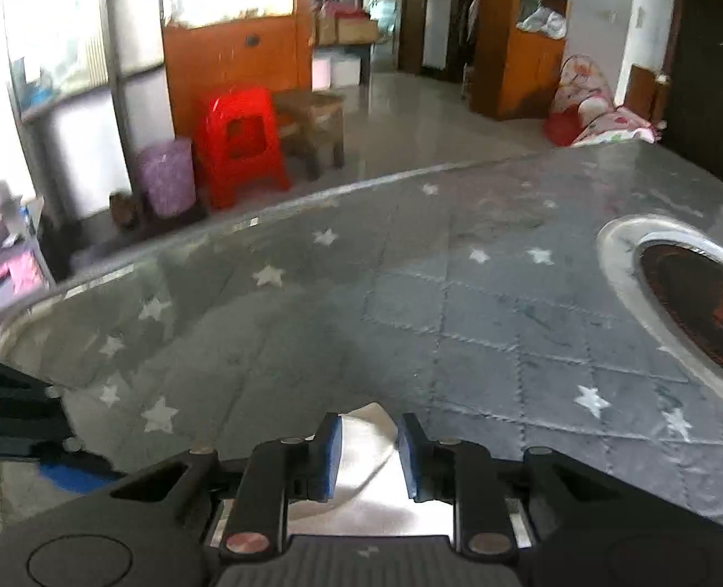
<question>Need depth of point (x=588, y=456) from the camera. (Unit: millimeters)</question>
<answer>183 mm</answer>
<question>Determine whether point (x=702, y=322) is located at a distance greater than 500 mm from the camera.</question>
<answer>no</answer>
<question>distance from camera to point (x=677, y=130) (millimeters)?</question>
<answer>2946 mm</answer>
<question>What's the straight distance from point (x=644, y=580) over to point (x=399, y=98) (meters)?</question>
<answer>3.803 m</answer>
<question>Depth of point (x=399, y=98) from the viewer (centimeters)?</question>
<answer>338.2 cm</answer>
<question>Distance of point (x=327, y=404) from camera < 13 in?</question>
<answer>yes</answer>
